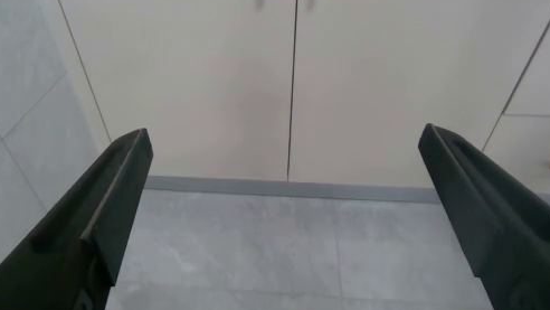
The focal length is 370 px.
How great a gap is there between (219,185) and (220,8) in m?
0.511

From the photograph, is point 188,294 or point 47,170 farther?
point 188,294

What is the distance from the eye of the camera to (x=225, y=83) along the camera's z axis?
2.263ft

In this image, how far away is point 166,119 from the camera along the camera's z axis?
754 mm

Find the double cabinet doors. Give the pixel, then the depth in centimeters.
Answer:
(294, 62), 65.6 centimeters

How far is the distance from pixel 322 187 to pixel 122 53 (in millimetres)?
584

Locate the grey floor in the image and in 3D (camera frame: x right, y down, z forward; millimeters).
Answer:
(273, 263), at (-5, 254, 844)

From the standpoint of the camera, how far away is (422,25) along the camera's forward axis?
600mm

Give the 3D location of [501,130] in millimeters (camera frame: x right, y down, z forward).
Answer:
(458, -50, 745)

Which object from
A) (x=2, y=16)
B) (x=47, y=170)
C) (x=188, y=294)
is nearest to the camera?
(x=2, y=16)

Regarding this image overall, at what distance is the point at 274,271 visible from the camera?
2.719ft

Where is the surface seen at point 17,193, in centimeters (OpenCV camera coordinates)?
(-41.7, 6.2, 56.1)

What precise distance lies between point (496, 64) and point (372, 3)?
0.836 feet

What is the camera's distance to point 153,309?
0.747 meters

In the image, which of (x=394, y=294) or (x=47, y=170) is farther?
(x=394, y=294)

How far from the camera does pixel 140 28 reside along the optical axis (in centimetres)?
61.9

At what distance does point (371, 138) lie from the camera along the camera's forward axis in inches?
30.40

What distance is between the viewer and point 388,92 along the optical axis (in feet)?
2.268

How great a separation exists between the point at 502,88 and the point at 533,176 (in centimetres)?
28.7
